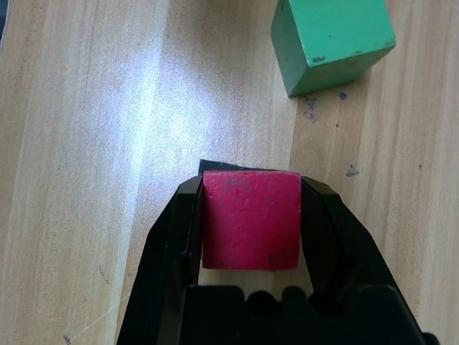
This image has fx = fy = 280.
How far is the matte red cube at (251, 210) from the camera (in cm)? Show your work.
True size ≈ 4.1 cm
Opposite edges: (251, 170), (251, 269)
Size in the image = 269 - 170 = 99 px
Distance from the camera = focal length · true size / size in the image = 280 · 4.1 / 99 = 11.6 cm
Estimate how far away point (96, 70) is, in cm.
15.7
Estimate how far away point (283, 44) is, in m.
0.141
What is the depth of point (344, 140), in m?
0.151
